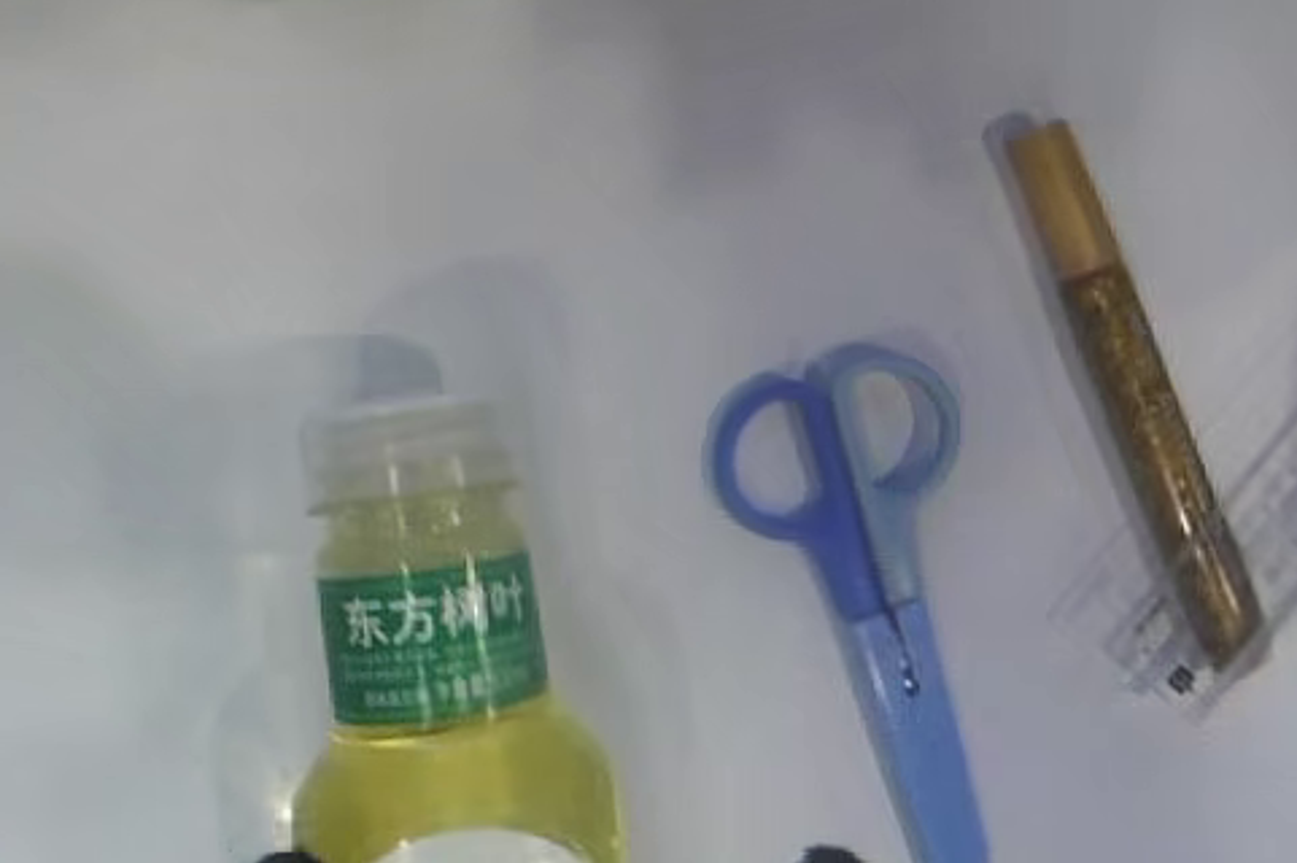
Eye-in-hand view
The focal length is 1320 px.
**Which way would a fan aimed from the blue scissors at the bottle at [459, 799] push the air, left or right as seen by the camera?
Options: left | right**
left

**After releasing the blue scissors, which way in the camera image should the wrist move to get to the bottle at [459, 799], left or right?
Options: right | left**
left

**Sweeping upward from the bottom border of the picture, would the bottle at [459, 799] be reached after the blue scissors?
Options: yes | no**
no

